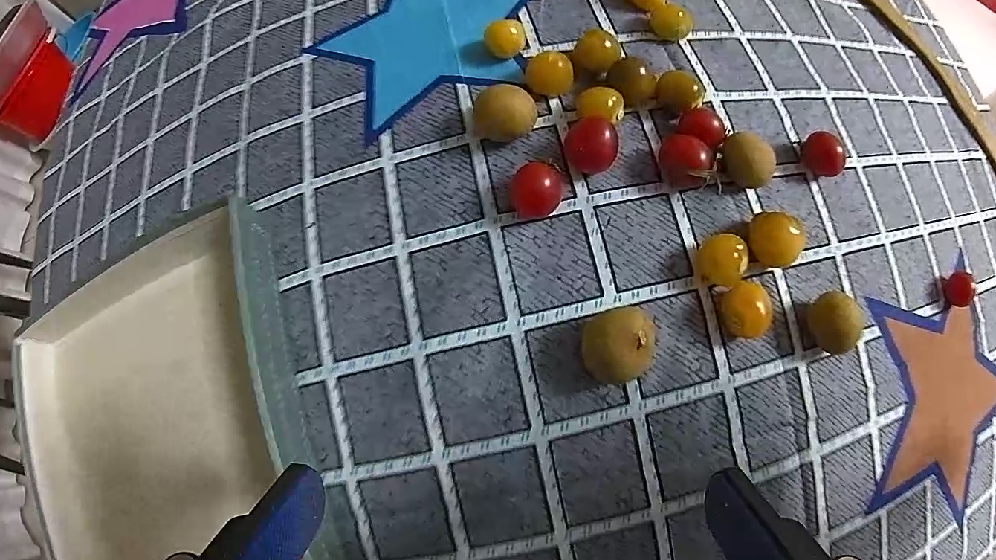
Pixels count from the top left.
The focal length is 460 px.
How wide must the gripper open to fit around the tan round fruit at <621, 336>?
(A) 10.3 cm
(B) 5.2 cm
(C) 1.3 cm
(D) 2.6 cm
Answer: D
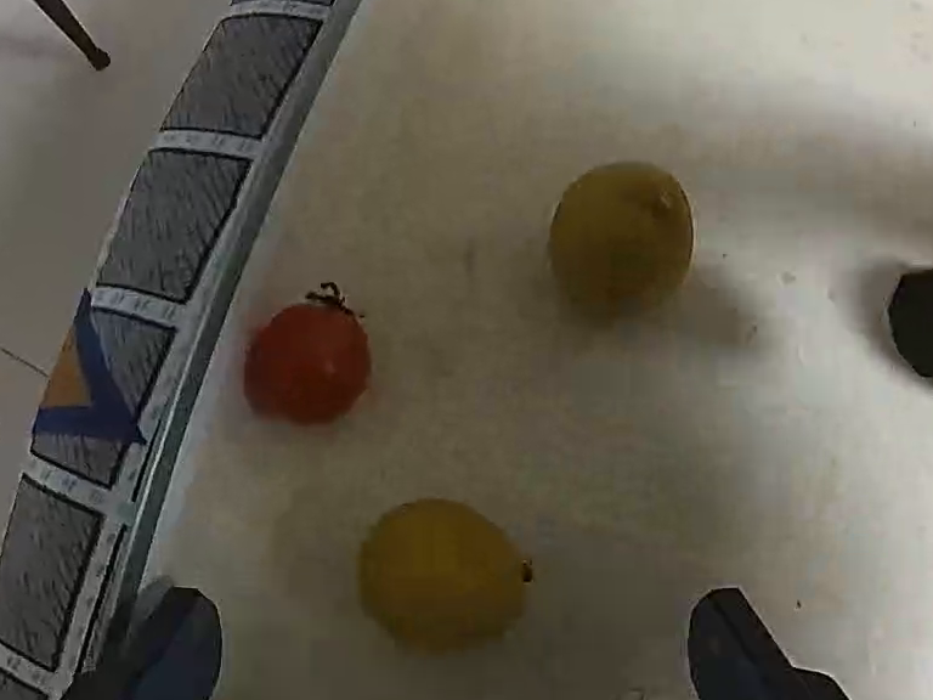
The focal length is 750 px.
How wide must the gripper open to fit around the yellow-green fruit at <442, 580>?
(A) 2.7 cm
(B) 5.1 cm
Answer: A
